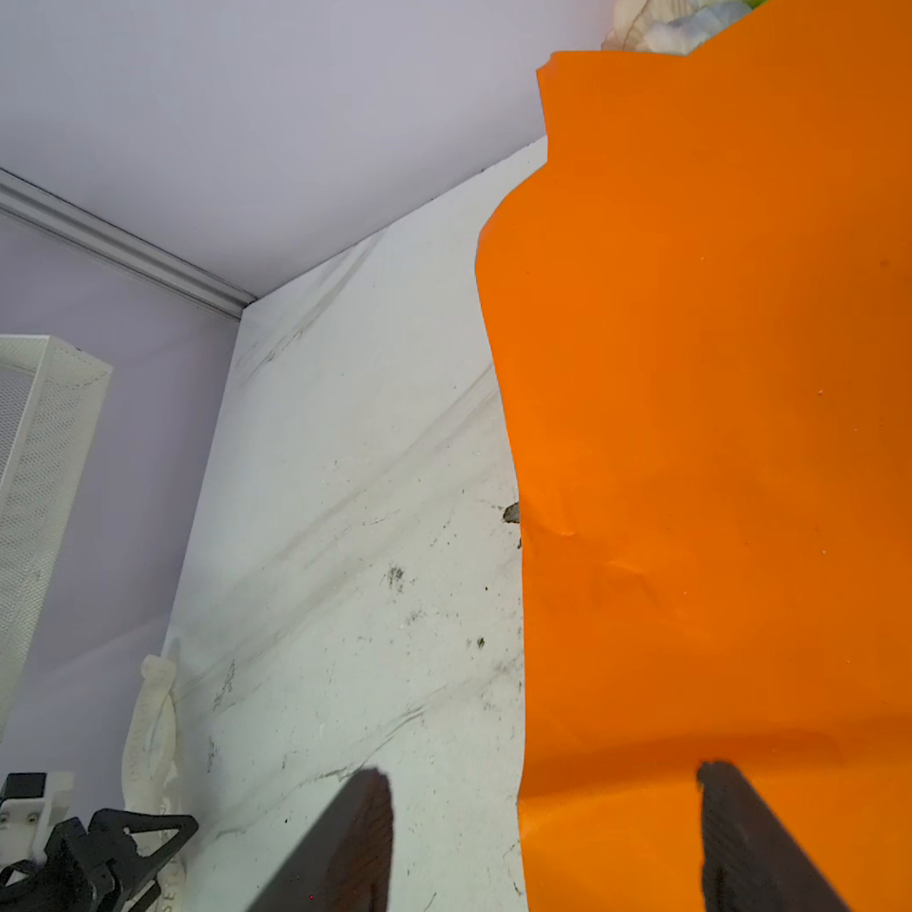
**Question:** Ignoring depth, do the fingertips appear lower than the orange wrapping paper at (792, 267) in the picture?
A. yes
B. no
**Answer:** A

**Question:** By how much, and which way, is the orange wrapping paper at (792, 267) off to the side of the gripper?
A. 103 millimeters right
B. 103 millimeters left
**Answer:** A

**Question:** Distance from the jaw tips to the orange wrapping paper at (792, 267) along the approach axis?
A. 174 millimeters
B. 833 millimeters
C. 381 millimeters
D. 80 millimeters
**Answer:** A

